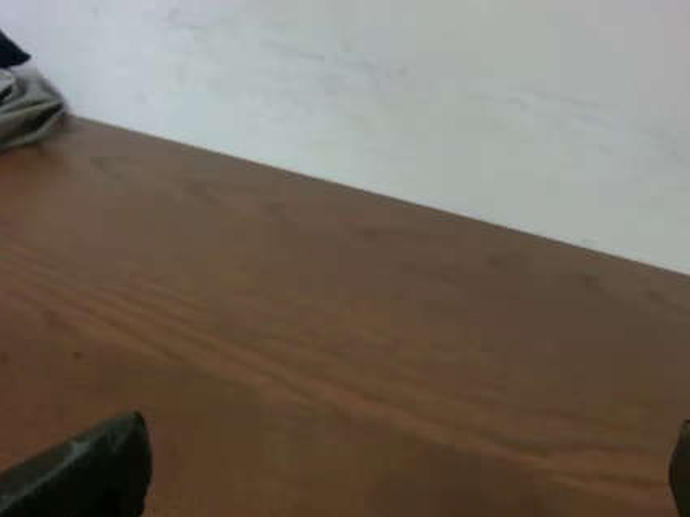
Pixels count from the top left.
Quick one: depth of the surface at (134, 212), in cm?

51.7 centimeters

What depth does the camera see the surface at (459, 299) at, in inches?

17.8 inches

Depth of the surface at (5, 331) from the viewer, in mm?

362 millimeters

